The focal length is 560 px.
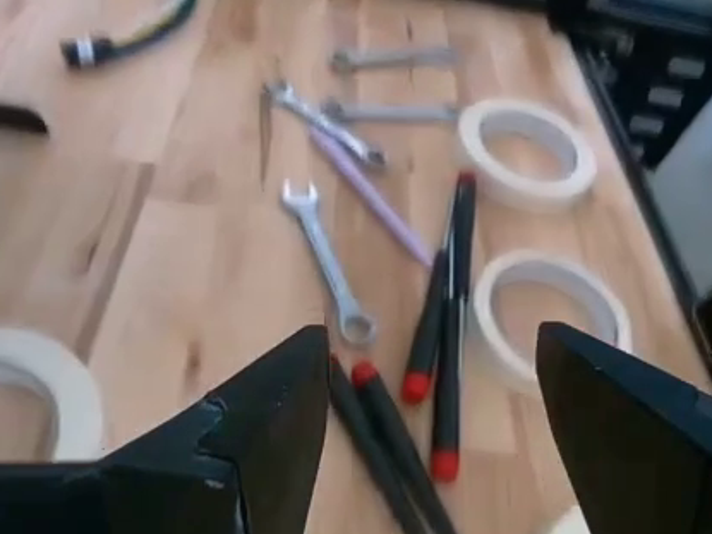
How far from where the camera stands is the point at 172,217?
1.149ft

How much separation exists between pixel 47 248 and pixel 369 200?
19.7cm

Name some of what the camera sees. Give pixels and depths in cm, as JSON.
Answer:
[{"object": "screwdrivers", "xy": [441, 292], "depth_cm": 33.9}]

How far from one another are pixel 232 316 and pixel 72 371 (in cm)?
8.3

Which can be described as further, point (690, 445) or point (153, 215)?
point (153, 215)

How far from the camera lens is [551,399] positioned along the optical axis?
9.7cm

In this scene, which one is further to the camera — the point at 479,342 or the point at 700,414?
the point at 479,342

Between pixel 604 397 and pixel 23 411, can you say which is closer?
pixel 604 397

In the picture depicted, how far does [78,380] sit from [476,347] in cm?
20.6

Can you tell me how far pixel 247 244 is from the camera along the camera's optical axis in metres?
0.347

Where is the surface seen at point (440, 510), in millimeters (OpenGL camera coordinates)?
(39, -113, -258)

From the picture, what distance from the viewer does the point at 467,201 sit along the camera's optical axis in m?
0.387

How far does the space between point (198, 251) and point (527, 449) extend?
8.61 inches

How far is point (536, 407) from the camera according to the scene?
30.9 cm

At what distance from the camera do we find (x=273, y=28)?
1.647ft

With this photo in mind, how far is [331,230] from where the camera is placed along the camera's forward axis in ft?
1.198

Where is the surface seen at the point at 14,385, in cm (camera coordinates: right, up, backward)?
(-16.2, -5.6, -27.1)

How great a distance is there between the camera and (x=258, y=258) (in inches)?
13.45
